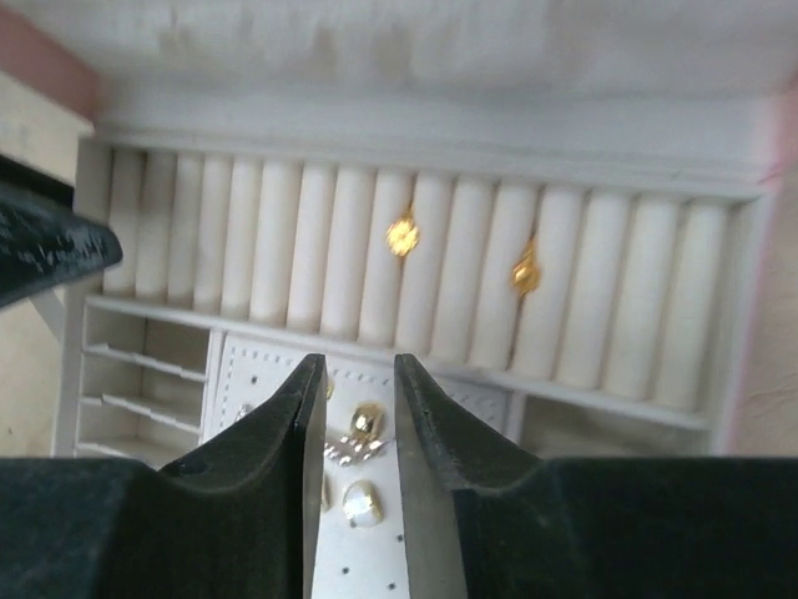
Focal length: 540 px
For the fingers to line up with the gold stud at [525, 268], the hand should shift 5 centimetres right.
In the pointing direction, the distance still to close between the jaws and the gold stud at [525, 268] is 3 centimetres.
